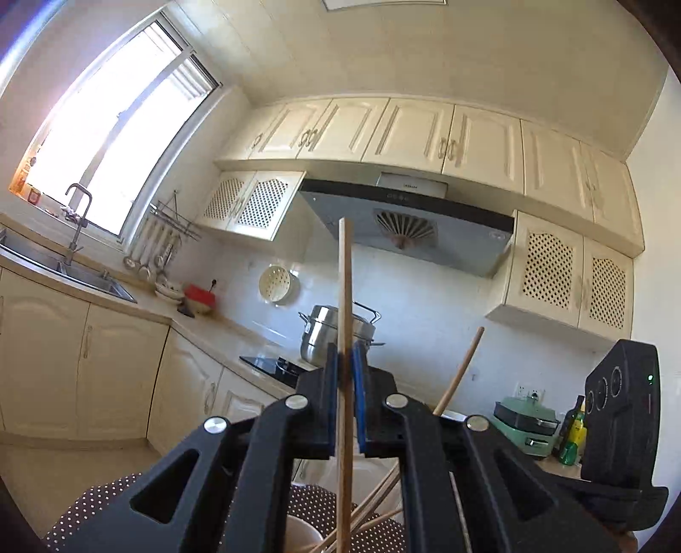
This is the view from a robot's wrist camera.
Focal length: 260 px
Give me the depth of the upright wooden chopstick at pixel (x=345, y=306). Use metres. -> Around 0.129m.
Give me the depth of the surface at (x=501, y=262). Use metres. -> Around 1.013m.
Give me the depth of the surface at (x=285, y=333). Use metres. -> Around 1.457m.
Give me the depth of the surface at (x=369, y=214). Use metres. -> Around 1.079m.
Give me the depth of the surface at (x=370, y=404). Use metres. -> Around 0.073m.
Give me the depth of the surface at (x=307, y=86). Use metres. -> Around 1.340m.
